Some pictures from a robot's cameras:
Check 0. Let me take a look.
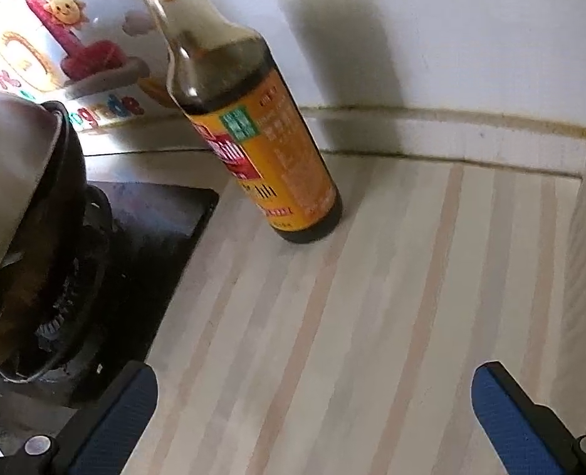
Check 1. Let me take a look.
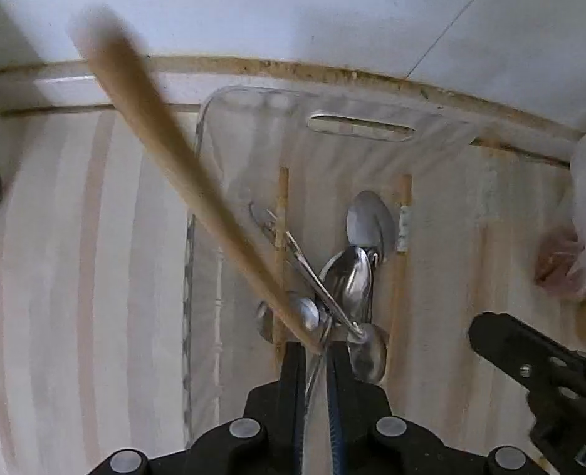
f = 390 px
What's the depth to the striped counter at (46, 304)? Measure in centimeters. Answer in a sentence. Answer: The distance from the camera to the striped counter at (46, 304) is 23.4 centimetres.
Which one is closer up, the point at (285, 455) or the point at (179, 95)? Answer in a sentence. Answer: Between the point at (179, 95) and the point at (285, 455), the nearer to the camera turns out to be the point at (285, 455).
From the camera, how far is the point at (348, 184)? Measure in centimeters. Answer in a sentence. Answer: The z-distance from the camera to the point at (348, 184) is 27.6 centimetres.
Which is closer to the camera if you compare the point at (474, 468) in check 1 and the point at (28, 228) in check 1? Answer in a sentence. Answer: Out of the point at (474, 468) in check 1 and the point at (28, 228) in check 1, closest to the camera is the point at (474, 468) in check 1.
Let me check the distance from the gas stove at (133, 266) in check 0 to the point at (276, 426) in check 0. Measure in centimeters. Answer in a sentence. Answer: Measured point to point, the gas stove at (133, 266) in check 0 and the point at (276, 426) in check 0 are 22.9 centimetres apart.
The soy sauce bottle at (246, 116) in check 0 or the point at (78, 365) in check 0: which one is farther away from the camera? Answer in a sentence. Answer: In terms of distance to the camera, between the soy sauce bottle at (246, 116) in check 0 and the point at (78, 365) in check 0 the larger belongs to the point at (78, 365) in check 0.
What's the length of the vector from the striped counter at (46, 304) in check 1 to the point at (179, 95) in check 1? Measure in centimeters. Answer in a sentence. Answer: The distance of the striped counter at (46, 304) in check 1 from the point at (179, 95) in check 1 is about 17.8 centimetres.
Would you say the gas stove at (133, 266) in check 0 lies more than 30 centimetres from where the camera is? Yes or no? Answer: Yes.
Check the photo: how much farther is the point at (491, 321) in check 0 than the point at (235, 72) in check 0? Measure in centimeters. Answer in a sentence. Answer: Subtracting the depth of the point at (235, 72) in check 0 from that of the point at (491, 321) in check 0 gives 3.9 centimetres.
